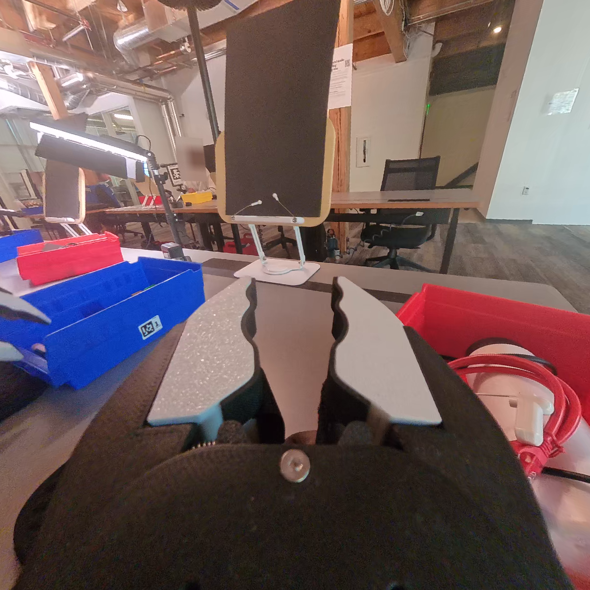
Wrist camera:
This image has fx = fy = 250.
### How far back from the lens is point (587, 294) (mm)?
1850 mm

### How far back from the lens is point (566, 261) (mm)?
2391 mm

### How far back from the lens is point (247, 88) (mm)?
601 mm

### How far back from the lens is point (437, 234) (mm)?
3507 mm

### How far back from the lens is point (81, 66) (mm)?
3846 mm

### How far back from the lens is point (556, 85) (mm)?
2987 mm

